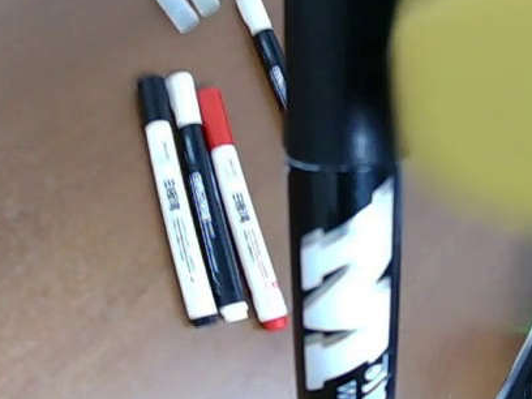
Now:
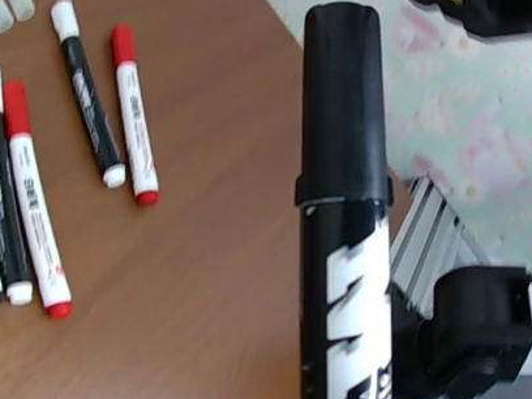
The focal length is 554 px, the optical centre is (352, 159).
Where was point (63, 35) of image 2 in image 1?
[254, 29]
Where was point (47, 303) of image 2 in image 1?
[263, 318]
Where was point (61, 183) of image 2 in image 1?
[266, 189]
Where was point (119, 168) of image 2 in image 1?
hidden
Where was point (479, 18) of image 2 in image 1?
moved
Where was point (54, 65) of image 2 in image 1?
[247, 62]
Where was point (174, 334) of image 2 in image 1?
hidden
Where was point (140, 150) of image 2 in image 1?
hidden
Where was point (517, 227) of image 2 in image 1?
out of view
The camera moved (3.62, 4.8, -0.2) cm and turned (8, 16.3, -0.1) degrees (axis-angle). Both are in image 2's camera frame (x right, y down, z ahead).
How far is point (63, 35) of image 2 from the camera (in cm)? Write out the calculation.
Match in image 1: (254, 29)
Lens distortion: too large to triangulate
Depth by eye ~ 34.1 cm
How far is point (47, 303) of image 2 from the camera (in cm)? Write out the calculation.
Match in image 1: (263, 318)
Lens distortion: too large to triangulate
Depth by eye ~ 25.1 cm
